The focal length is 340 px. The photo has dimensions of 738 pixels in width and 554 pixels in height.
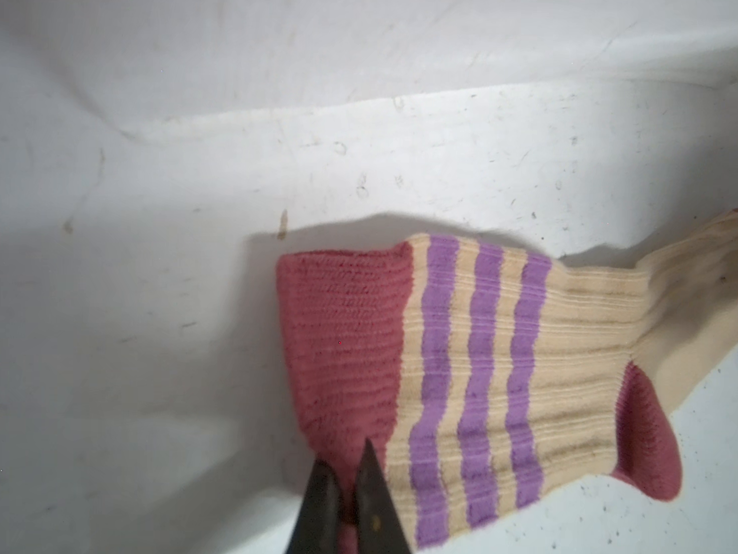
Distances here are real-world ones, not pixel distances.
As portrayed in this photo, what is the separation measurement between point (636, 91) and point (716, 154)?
0.087 m

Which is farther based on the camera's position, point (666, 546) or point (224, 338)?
point (666, 546)

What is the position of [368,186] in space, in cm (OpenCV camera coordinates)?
(-0.1, -2.7, 10.5)

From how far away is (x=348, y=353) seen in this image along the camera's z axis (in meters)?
0.093

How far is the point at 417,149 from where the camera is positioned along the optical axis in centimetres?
11.2

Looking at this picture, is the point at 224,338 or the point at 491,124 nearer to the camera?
the point at 224,338

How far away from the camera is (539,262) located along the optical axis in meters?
0.131

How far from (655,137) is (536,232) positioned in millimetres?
98

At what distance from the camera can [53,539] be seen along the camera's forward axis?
0.076 meters

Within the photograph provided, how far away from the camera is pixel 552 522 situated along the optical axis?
6.20 inches

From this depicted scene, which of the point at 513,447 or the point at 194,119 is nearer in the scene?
the point at 194,119

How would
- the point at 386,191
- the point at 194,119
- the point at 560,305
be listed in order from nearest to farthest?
1. the point at 194,119
2. the point at 386,191
3. the point at 560,305

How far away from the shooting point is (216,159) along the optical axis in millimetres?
84

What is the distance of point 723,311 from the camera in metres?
0.204

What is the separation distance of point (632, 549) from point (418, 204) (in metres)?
0.206

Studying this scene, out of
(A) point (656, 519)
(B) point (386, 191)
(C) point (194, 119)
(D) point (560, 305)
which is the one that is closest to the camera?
(C) point (194, 119)

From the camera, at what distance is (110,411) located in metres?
0.079

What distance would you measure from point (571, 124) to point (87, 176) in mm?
174

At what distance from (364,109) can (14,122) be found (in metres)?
0.085

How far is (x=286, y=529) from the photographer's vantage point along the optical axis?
0.101 m

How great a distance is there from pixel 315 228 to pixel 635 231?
16.3 cm

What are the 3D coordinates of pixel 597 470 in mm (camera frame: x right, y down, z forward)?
(96, 76, 154)

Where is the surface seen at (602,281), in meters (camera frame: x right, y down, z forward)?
(0.098, 0.001, 0.151)
